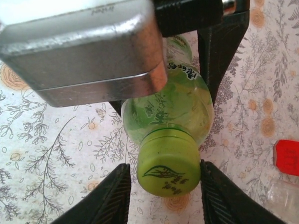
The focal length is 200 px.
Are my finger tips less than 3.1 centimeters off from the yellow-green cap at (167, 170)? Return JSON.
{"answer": true}
